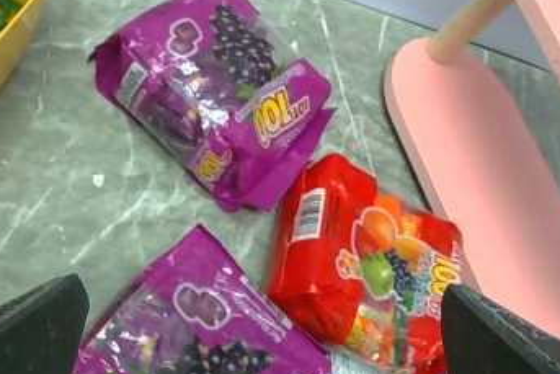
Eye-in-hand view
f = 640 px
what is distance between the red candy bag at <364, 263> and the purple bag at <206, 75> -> Approx. 180 millimetres.
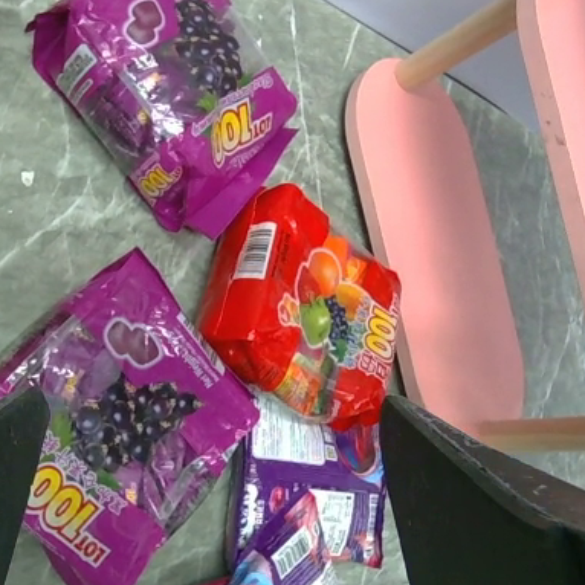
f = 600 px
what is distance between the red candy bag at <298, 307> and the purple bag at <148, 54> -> Approx. 190 millimetres.
